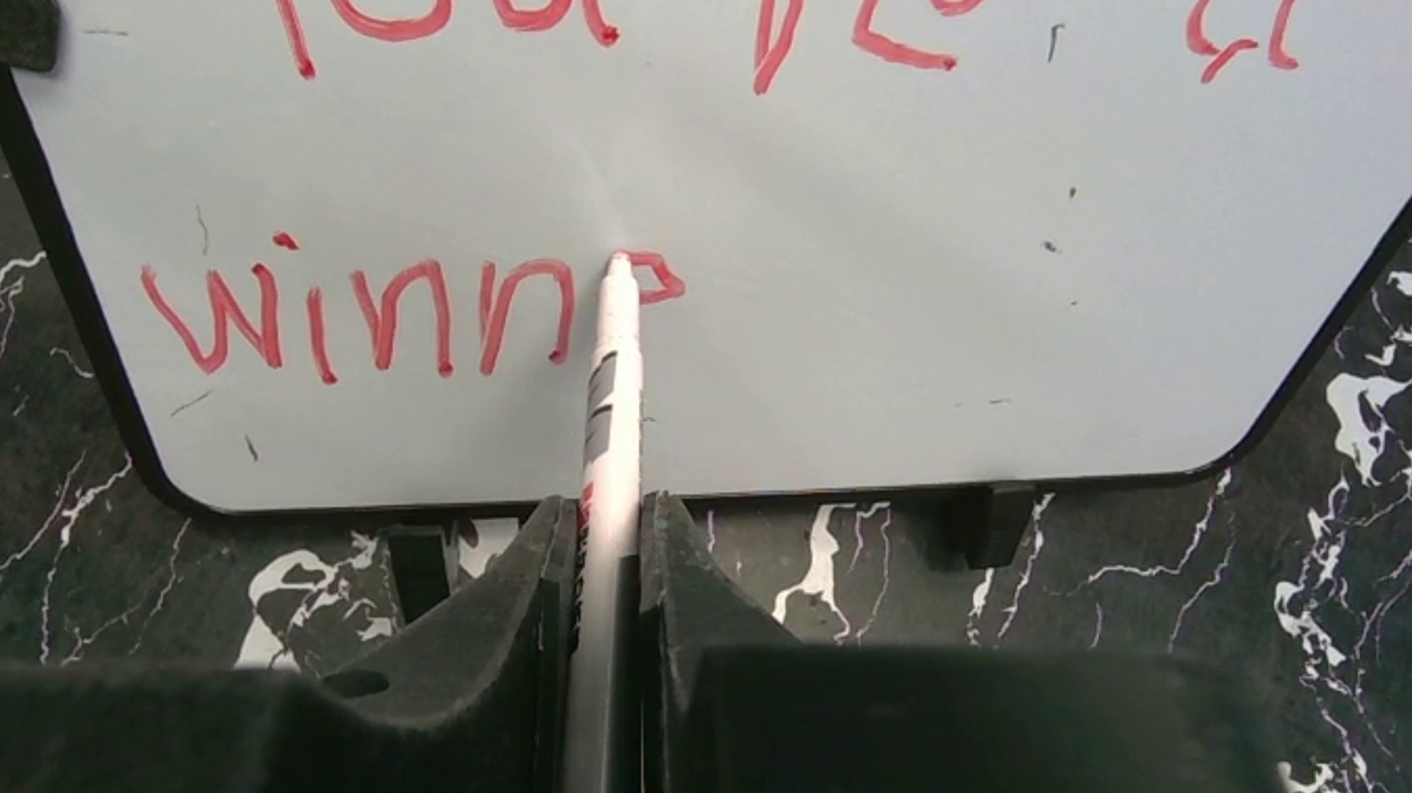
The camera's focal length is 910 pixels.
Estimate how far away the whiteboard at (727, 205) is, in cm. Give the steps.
Real size ≈ 28.1 cm
Opposite edges: (63, 205), (1402, 205)
Size in pixels = 1402 − 63 = 1339 px
Distance = focal length × real size / size in pixels = 910 × 28.1 / 1339 = 19.1 cm
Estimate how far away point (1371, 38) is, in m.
0.174
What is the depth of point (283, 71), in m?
0.157
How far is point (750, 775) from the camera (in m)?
0.032
